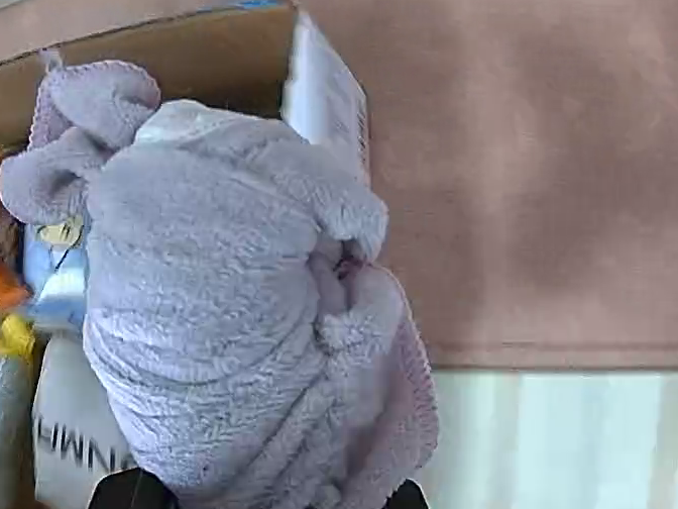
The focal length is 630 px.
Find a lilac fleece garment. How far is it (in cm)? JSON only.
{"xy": [241, 307], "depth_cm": 8.7}
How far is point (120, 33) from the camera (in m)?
0.219
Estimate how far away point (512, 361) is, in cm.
26.4
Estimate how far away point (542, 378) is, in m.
0.258
